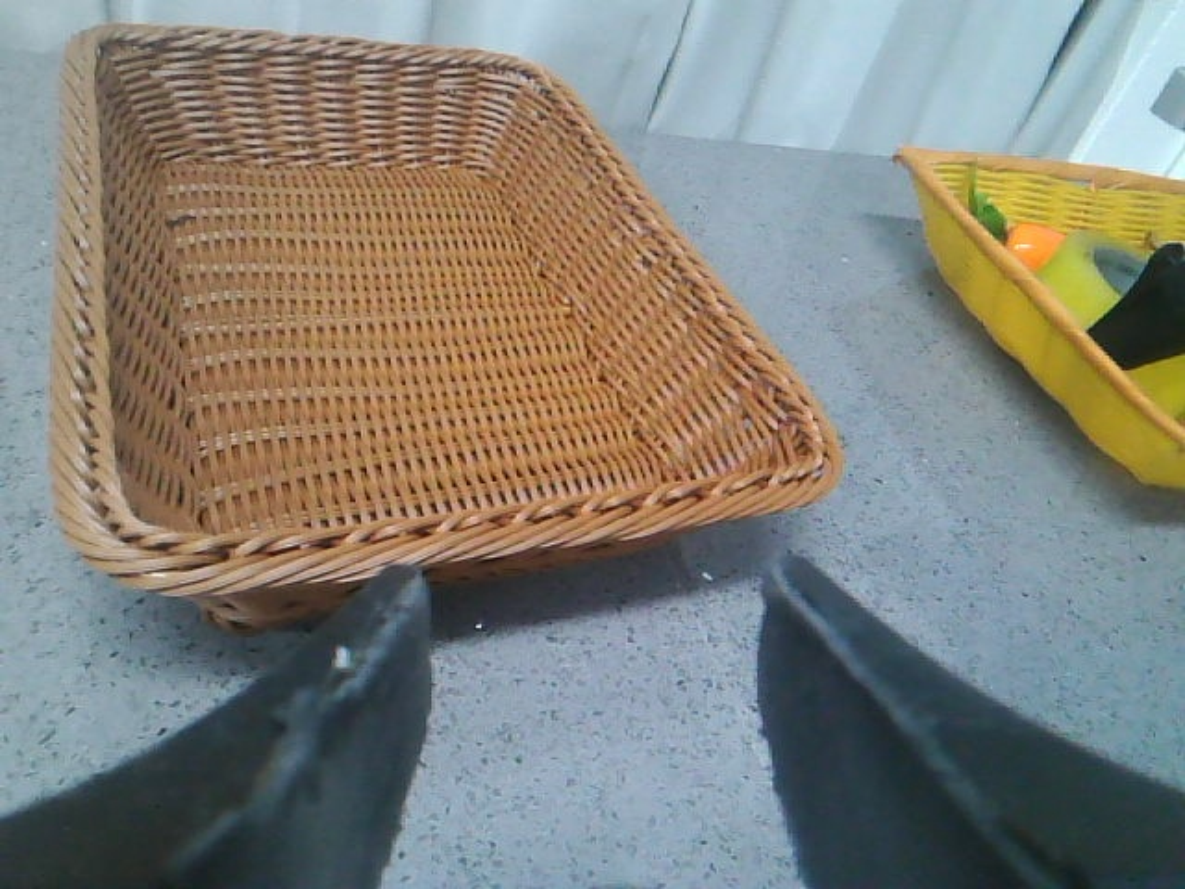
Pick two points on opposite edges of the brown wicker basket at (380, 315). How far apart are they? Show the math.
Real size ≈ 24.5 cm
Edge pixels: (54, 322), (770, 346)
Apparent size = √((770 - 54)² + (346 - 322)²) = 716 px
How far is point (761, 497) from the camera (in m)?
0.294
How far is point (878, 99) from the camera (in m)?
0.722
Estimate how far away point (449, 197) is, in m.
0.495
